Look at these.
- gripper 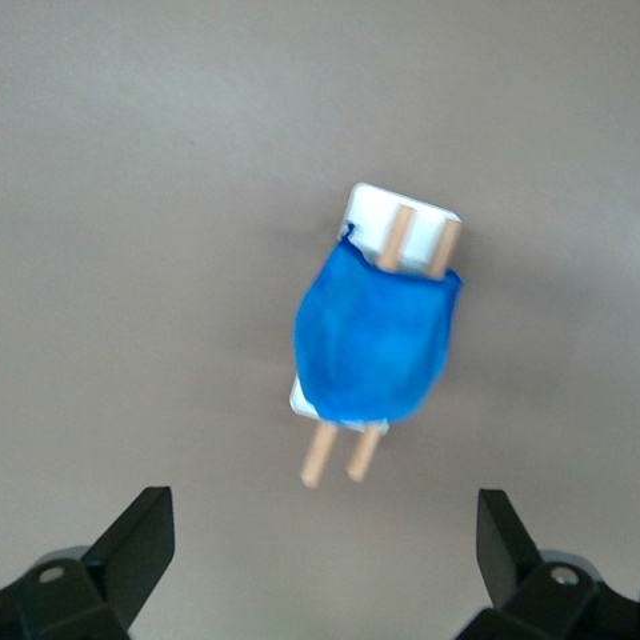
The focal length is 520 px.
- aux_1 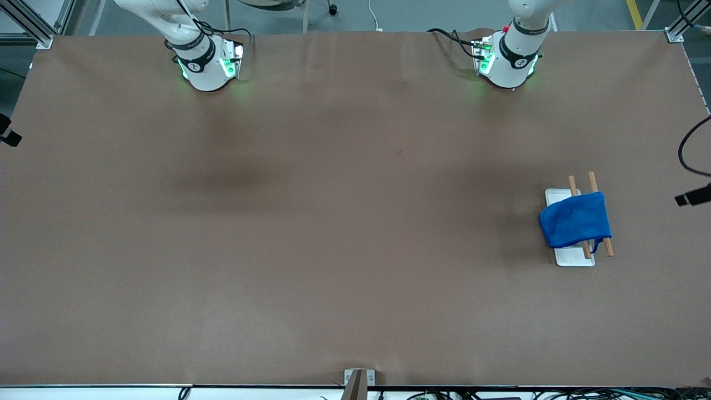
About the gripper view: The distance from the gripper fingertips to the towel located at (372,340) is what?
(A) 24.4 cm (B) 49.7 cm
A
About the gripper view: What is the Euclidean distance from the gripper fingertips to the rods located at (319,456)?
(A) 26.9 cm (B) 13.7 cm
A
